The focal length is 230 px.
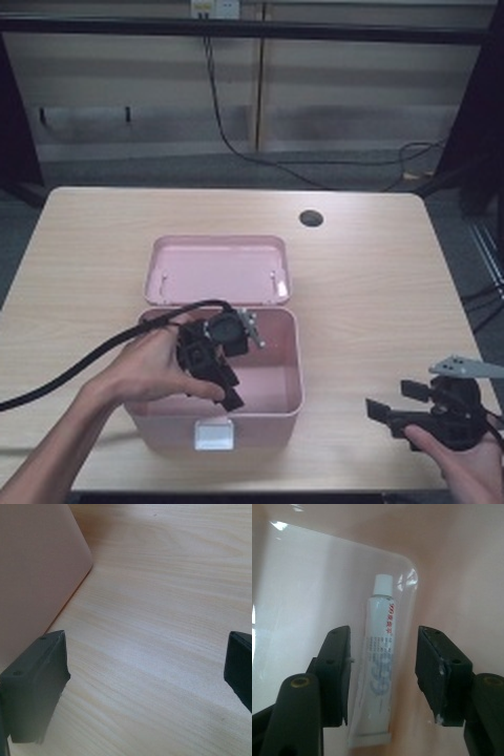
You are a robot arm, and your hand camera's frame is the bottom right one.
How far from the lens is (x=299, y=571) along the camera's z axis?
0.550 feet

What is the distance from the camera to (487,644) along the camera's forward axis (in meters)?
0.111

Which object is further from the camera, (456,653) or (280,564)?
(280,564)

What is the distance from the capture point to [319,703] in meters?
0.061

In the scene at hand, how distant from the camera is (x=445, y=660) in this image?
7.7cm

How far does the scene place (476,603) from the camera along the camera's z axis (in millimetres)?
126

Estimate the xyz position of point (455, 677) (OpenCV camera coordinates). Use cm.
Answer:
(2.5, 1.5, 7.5)

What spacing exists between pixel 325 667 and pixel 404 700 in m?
0.140

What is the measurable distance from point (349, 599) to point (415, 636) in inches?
2.44

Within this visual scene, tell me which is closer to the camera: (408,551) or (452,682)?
(452,682)

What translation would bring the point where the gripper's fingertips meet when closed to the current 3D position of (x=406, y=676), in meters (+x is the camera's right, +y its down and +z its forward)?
(0.022, 0.032, 0.081)

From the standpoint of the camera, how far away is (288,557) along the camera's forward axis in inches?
6.49

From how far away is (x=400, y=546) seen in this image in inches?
6.97

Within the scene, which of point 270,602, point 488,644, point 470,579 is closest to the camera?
point 488,644

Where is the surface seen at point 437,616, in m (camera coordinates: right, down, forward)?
(0.041, -0.009, 0.164)

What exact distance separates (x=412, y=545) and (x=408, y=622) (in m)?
0.060

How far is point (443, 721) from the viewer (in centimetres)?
7.8

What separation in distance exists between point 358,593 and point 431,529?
0.070 metres

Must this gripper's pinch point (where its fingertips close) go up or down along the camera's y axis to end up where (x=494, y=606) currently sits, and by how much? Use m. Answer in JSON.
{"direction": "up", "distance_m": 0.019}

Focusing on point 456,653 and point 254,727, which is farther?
point 456,653

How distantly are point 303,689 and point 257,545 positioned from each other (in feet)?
0.451

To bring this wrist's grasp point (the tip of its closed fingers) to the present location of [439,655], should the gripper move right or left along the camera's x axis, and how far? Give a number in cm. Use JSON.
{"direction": "right", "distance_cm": 2.0}

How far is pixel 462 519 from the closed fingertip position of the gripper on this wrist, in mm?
82

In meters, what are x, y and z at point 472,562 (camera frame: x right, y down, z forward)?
(0.054, -0.039, 0.134)

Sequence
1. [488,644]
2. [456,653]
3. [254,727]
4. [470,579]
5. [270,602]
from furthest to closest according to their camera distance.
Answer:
[270,602], [470,579], [488,644], [456,653], [254,727]

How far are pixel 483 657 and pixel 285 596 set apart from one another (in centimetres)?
13.6

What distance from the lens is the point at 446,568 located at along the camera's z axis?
0.163 meters
